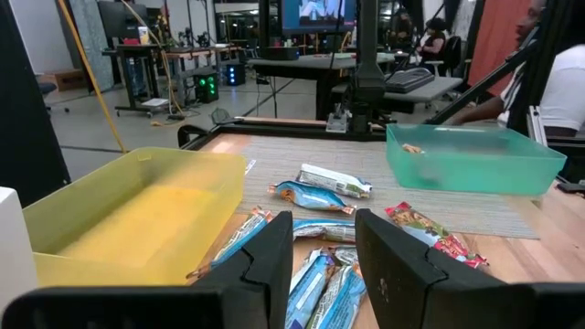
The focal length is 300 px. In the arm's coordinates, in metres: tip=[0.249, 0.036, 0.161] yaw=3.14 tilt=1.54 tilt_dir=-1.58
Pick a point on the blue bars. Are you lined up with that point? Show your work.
Blue bars: pixel (311, 196)
Spot straight below the gripper: below the image
Offset right in the image ≈ 0.016 m
Offset up in the image ≈ 0.292 m
Image right, in the arm's axes = (cos(yaw), sin(yaw)) = (cos(3.14), sin(3.14)) = (-1.000, 0.002)
Image up, in the arm's axes = (-sin(yaw), cos(yaw)) = (-0.002, -1.000)
Move = offset right × image right + offset up × image up = 0.016 × (-1.000, 0.002) + 0.292 × (-0.002, -1.000) = (-0.017, -0.292) m
New position = tip + move = (0.249, 0.036) + (-0.017, -0.292) = (0.232, -0.256) m
Distance to move = √((-0.017)² + (-0.292)²) = 0.292 m
Lined up (within 0.02 m)? 0.292 ≥ 0.02, so no
